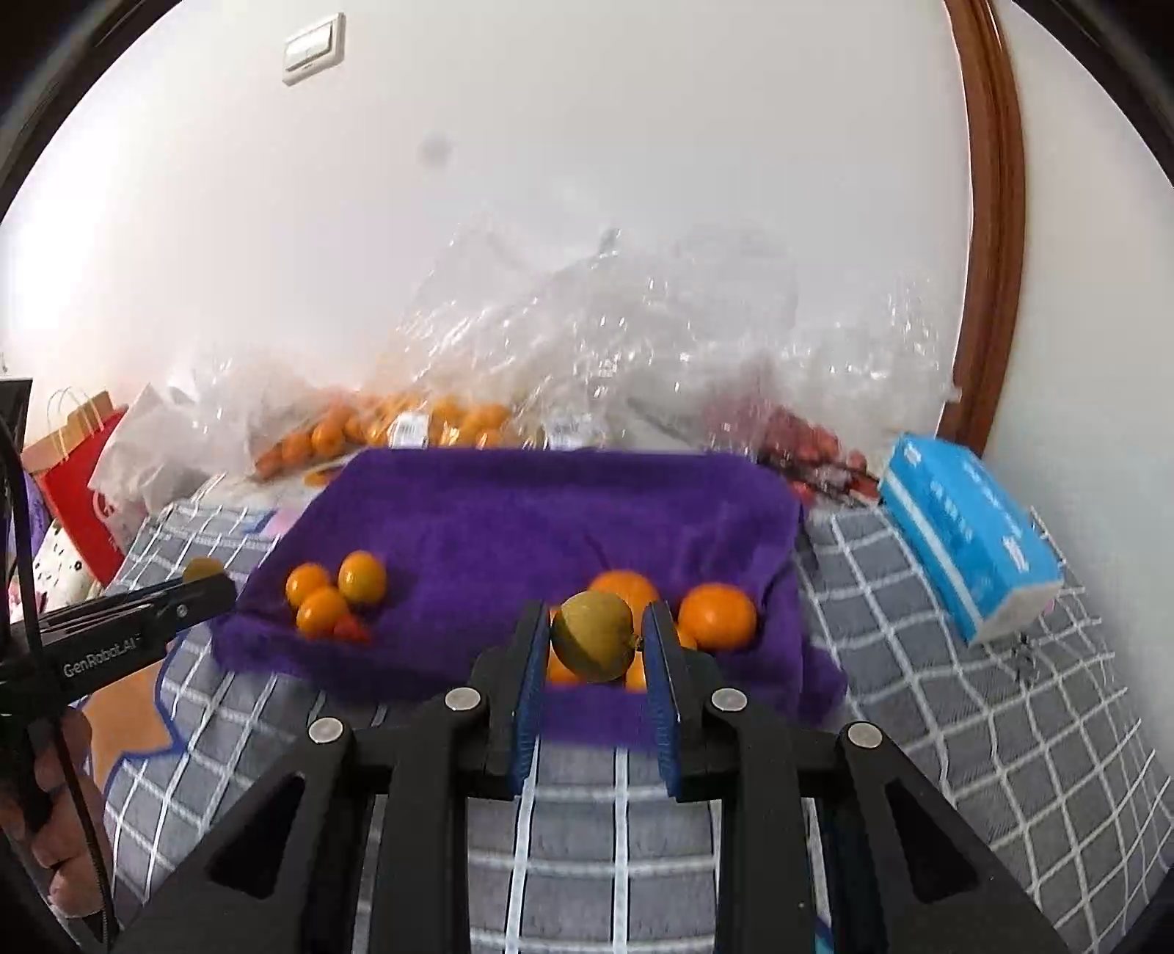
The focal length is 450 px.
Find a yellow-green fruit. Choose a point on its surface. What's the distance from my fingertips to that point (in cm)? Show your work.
Where the fingertips would meet: at (600, 624), depth ≈ 12.9 cm
Yellow-green fruit: at (593, 637), depth ≈ 11.4 cm
Forward = object depth - fingertip depth = 11.4 - 12.9 = -1.5 cm
Right of the fingertips ≈ -0.2 cm
Down from the fingertips ≈ -0.1 cm
Total distance = sqrt(forward^2 + right^2 + down^2) = sqrt((-1.5)^2 + (-0.2)^2 + (-0.1)^2) = 1.5 cm
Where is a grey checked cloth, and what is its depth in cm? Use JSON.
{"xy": [593, 862], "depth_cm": 14.4}
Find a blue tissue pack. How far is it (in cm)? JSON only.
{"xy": [955, 548], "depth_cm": 22.2}
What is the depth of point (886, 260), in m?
0.38
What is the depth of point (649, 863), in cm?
14.2
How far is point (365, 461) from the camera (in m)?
0.35
